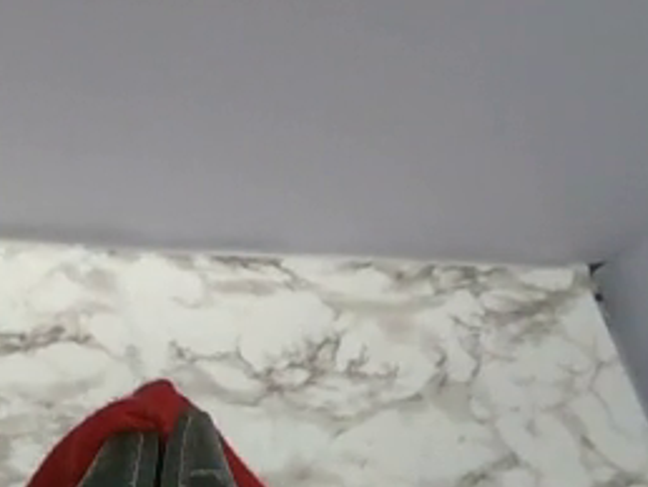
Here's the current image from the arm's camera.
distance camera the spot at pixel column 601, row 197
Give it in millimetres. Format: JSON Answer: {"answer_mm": 898}
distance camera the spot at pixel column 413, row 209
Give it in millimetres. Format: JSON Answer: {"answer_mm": 827}
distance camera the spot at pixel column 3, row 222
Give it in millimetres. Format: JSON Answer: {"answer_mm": 679}
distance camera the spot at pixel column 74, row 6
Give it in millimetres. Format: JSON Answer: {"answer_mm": 529}
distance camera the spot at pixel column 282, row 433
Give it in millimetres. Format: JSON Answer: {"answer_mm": 721}
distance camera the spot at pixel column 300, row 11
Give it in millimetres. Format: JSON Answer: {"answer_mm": 585}
